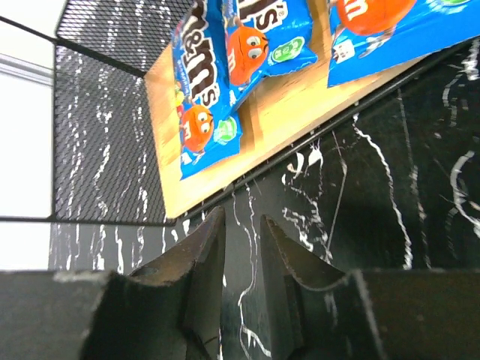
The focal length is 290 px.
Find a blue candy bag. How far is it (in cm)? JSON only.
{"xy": [379, 34], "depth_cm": 11.9}
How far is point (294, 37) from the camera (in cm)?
13.9
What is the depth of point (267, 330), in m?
0.180
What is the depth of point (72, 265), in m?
0.429
